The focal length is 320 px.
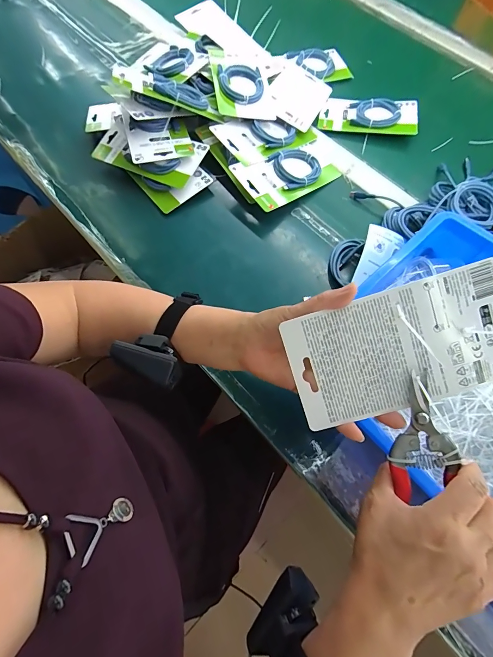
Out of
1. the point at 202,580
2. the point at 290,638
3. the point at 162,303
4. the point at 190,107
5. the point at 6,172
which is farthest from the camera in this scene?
the point at 6,172

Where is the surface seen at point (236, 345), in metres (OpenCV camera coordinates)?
(-0.010, 0.017, 0.308)

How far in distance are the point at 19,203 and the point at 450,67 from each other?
1512mm

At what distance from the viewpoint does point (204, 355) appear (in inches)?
12.70

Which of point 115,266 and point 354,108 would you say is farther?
point 354,108

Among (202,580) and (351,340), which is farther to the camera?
(202,580)

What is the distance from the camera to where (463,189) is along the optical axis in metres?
0.481

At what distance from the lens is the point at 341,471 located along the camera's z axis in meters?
0.379

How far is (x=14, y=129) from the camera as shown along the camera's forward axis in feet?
1.962

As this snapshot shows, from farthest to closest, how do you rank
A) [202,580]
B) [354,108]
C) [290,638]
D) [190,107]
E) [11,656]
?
[354,108], [190,107], [202,580], [290,638], [11,656]

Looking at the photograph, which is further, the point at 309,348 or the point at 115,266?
the point at 115,266

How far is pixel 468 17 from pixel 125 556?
4.190 ft

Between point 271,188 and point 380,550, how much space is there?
0.482 m

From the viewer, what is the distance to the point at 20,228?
2.926ft

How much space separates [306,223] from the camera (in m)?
0.519

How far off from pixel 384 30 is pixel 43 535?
3.617 feet

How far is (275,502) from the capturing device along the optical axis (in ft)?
3.265

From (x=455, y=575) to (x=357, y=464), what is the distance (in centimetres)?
16.7

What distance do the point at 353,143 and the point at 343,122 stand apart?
1.86 inches

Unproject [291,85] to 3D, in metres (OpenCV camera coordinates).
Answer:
(0.087, -0.467, 0.612)

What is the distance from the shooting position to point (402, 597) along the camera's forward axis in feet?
0.700

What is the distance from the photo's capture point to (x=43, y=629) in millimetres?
163

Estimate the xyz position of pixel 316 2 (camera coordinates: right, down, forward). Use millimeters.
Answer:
(176, -815, 795)
